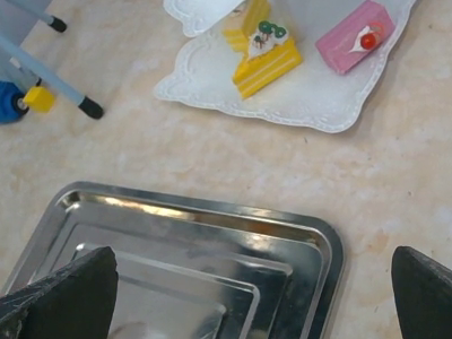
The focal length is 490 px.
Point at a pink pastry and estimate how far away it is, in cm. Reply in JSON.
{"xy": [364, 28], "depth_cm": 43.6}
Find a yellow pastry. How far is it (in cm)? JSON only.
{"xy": [271, 57], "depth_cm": 47.7}
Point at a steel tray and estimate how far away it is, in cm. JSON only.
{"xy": [228, 267], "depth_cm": 41.3}
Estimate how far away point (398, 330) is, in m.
0.333
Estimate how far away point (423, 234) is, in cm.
35.8
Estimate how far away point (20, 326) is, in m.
0.088
